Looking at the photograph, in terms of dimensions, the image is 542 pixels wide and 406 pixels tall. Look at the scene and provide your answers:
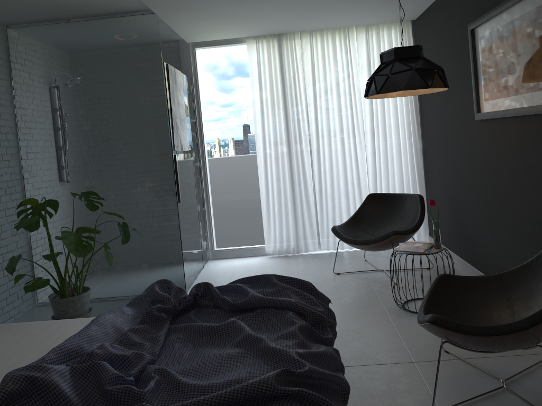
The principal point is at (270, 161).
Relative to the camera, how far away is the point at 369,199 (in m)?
4.76

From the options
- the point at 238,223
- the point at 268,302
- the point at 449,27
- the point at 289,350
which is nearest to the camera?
the point at 289,350

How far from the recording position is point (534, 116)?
2.76 metres

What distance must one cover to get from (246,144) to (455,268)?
8.39 feet

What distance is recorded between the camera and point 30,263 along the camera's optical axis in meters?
4.28

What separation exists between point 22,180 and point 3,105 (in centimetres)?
68

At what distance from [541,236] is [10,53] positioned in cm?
444

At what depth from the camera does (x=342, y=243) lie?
17.3ft

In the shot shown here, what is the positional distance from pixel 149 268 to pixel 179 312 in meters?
2.12

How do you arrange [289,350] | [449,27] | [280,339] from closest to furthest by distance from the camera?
[289,350]
[280,339]
[449,27]

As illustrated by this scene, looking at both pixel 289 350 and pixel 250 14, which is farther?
pixel 250 14

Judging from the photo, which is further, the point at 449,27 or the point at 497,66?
the point at 449,27

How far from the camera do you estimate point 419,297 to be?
3638mm

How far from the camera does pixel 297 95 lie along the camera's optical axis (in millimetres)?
5249

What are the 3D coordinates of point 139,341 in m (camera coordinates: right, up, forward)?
(-0.55, -0.75, 1.95)

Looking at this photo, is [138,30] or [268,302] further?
[138,30]

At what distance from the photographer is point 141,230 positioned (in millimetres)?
4229

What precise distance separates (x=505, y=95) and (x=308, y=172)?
2528mm

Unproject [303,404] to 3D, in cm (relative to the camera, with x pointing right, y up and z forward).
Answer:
(10, -75, 144)

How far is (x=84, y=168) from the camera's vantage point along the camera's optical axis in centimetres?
423

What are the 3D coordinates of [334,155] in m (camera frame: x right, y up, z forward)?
(0.72, 0.06, 5.26)

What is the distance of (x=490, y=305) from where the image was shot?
2517 millimetres

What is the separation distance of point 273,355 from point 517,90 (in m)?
2.29
